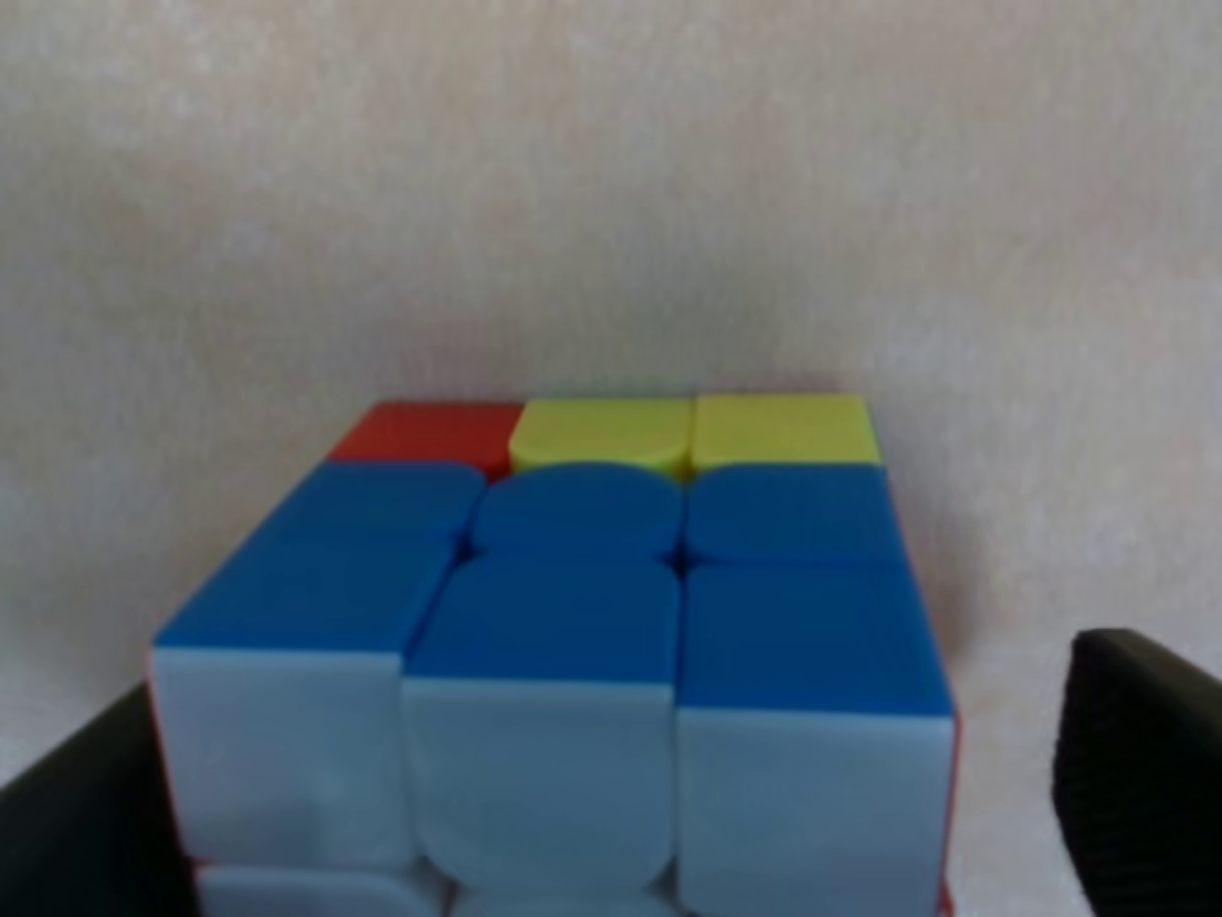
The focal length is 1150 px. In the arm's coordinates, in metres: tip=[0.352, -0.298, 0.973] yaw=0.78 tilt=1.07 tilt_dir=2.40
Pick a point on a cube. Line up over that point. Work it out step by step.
Cube: pixel (575, 633)
Spot straight below the gripper: (651, 761)
Offset right in the picture ≈ -0.004 m
Offset up in the picture ≈ -0.003 m
Picture right, in the arm's axes = (cos(yaw), sin(yaw)) = (cos(0.78), sin(0.78)) = (0.711, 0.703)
Picture up, in the arm's axes = (-sin(yaw), cos(yaw)) = (-0.703, 0.711)
Move = offset right * picture right + offset up * picture up = -0.004 * (0.711, 0.703) + (-0.003) * (-0.703, 0.711) = (-0.001, -0.005) m
Target = tip + move = (0.352, -0.298) + (-0.001, -0.005) = (0.351, -0.303) m
Length of the move = sqrt((-0.001)^2 + (-0.005)^2) = 0.005 m
Lined up already (within 0.02 m)? 0.005 < 0.02, so yes
